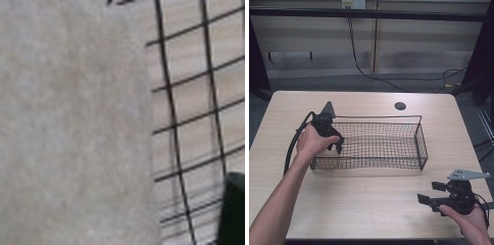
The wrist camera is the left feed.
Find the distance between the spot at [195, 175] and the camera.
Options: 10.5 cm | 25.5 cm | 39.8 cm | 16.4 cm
16.4 cm
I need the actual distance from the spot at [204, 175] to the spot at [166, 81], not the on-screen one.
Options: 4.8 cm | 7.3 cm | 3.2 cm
3.2 cm
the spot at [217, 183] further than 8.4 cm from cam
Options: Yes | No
Yes
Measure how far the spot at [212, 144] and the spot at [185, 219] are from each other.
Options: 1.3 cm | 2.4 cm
2.4 cm
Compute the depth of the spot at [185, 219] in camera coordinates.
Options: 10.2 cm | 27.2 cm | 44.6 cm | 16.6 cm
16.6 cm
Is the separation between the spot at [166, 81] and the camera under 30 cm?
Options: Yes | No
Yes
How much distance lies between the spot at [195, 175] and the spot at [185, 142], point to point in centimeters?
1.1 cm
